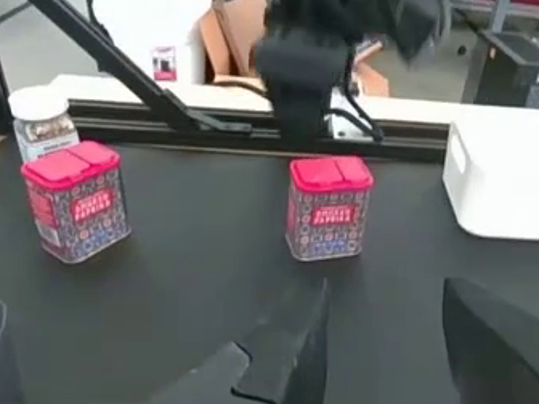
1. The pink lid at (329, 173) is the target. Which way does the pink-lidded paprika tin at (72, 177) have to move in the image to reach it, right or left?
Right.
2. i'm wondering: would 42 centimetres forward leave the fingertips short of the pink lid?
No.
